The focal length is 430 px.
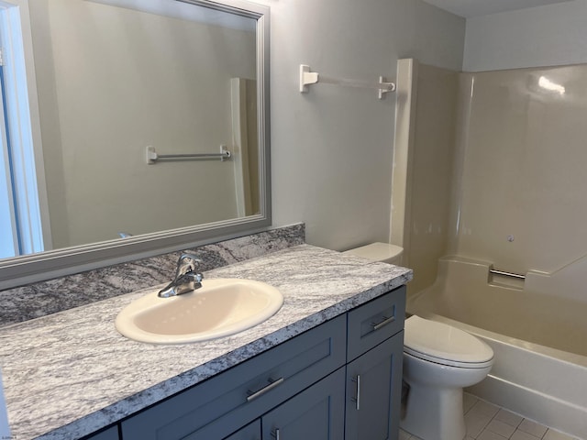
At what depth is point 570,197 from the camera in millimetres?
2580

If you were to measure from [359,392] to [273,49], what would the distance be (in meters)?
1.32

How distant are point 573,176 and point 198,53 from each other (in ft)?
7.44

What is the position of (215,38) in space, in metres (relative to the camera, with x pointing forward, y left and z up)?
(1.54, 0.27, 0.64)

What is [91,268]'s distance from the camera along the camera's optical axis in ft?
4.25

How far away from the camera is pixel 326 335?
4.20ft

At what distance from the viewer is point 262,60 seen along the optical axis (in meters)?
1.67

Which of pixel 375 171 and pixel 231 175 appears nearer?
pixel 231 175

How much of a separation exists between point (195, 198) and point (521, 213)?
7.20ft

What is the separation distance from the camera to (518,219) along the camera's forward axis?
2803 millimetres

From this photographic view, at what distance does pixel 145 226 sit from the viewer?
1.41 meters

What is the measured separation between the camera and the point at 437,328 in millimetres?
2039

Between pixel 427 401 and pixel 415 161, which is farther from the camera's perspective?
pixel 415 161

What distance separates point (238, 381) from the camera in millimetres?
1037

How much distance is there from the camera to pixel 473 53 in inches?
113

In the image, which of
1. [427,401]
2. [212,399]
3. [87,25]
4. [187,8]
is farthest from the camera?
[427,401]

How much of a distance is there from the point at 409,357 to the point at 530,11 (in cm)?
219

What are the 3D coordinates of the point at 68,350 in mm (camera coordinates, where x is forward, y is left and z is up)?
(1000, 519, -301)

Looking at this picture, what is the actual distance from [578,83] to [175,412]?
2.72m

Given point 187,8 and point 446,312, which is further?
point 446,312

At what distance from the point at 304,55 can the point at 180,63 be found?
0.61m

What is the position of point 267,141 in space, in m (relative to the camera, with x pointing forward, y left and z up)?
(1.75, 0.11, 0.32)

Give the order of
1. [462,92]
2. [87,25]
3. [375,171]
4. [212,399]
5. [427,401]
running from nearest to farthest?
1. [212,399]
2. [87,25]
3. [427,401]
4. [375,171]
5. [462,92]
